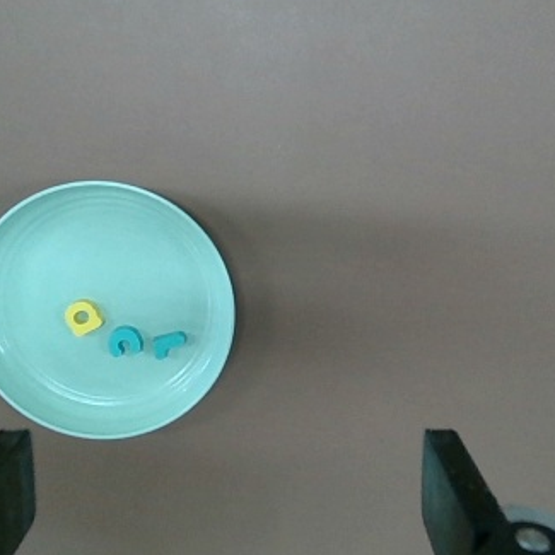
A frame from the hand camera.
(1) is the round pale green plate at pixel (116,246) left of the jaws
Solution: Yes
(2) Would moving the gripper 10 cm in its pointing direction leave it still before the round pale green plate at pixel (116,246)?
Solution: Yes
